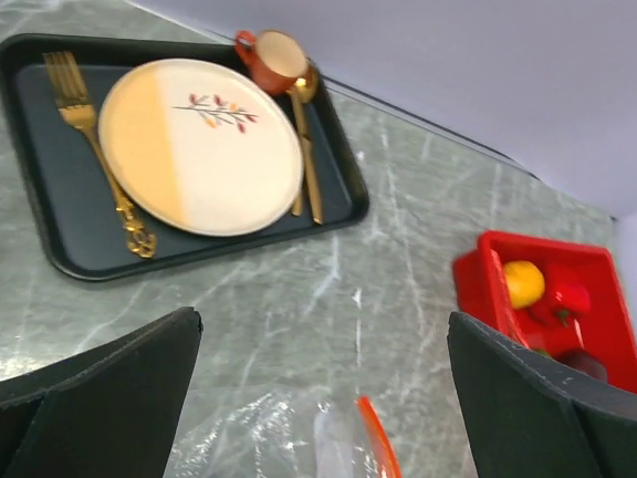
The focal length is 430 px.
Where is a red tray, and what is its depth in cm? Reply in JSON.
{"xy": [608, 340], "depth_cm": 65.3}
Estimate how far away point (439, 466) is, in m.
0.494
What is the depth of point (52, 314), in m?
0.353
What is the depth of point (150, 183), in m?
0.416
